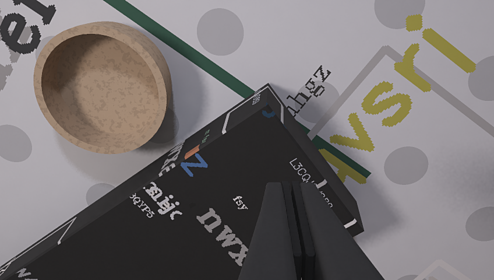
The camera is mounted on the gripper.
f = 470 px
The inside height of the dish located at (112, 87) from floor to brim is 0.011 meters.
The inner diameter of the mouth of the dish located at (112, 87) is 0.044 meters.
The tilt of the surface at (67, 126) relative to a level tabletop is 87 deg.
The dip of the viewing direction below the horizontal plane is 65 deg.
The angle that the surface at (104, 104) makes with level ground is 0 deg.
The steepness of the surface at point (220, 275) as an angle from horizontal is 0 deg.
